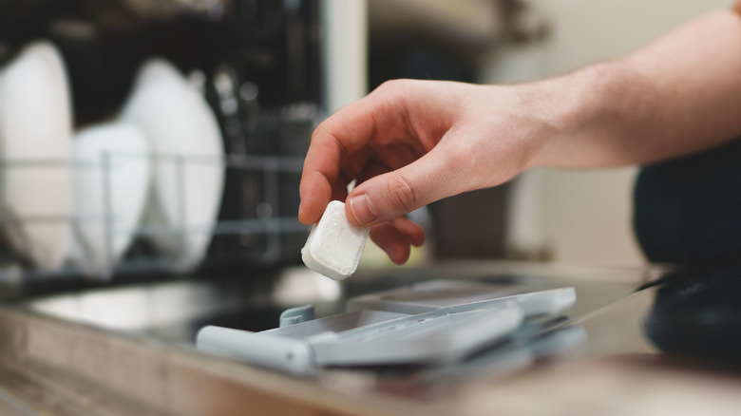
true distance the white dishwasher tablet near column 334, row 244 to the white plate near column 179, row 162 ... 30.9cm.
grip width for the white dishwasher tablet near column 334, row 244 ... 2.9cm.
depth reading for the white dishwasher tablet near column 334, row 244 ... 33.2cm.
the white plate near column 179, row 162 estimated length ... 20.7cm.
